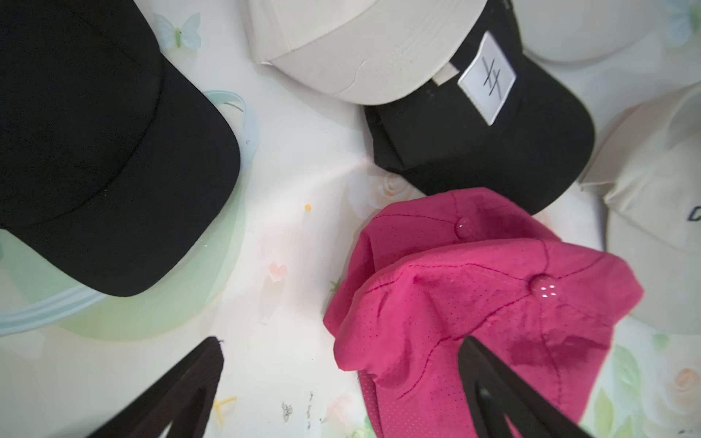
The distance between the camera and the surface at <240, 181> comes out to 8.9 inches.
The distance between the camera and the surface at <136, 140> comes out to 8.1 inches.
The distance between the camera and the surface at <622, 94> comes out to 10.4 inches.
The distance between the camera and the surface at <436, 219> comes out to 7.4 inches.
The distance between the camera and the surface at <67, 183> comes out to 7.7 inches.
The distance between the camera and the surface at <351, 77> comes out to 7.9 inches.
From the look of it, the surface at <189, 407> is 3.2 inches from the camera.
